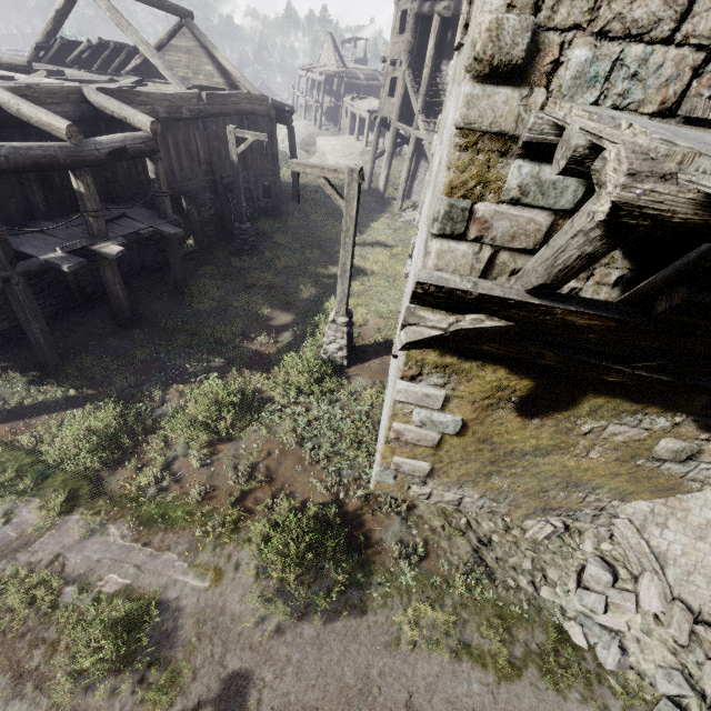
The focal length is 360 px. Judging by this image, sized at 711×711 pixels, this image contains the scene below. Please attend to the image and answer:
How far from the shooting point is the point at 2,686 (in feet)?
15.0

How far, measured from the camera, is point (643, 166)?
1431 millimetres

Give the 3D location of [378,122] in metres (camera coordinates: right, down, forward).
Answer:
(1.47, -14.99, 22.89)

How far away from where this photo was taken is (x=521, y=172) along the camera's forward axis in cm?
319

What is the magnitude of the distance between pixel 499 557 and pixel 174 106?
664 inches

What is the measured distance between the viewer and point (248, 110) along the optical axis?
53.1 ft

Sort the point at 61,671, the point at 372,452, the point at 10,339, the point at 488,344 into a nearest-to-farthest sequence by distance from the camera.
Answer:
the point at 488,344, the point at 61,671, the point at 372,452, the point at 10,339

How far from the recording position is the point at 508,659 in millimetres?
4945

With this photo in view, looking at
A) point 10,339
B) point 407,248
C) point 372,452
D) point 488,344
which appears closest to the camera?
point 488,344

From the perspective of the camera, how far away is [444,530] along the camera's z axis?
21.3 feet

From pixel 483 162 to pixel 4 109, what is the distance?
1158cm

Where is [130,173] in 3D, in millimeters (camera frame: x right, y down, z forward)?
(-7618, -6151, 12039)

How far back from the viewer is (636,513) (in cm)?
573

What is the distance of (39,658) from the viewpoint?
4801mm

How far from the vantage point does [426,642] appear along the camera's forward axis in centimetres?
506

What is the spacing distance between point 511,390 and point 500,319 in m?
2.04

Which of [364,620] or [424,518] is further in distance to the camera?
[424,518]

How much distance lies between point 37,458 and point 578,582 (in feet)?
34.5

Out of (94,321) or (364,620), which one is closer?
(364,620)

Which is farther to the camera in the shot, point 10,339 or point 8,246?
point 10,339

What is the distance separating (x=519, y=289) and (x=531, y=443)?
3.48 meters

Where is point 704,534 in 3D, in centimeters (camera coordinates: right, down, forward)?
(521, 268, 530)

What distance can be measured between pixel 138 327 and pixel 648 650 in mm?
13550
